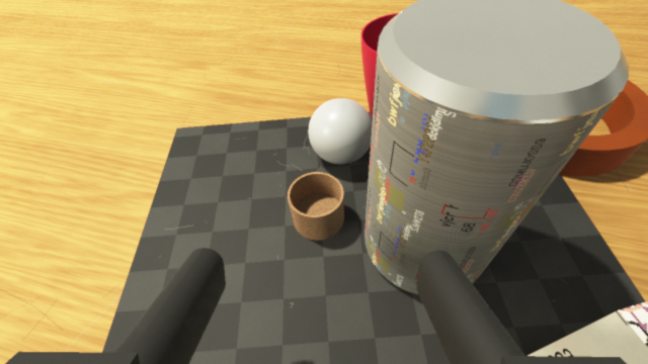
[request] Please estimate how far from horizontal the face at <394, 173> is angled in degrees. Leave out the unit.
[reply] 90
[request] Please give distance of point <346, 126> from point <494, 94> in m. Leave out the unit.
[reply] 0.123
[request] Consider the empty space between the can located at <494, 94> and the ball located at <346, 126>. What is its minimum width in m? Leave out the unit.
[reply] 0.029
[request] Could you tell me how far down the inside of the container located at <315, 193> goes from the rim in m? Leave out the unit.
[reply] 0.019
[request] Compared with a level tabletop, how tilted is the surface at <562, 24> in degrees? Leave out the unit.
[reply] 0
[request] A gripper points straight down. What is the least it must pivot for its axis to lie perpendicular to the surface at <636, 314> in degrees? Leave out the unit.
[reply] 2
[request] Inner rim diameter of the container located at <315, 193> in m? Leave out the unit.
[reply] 0.029
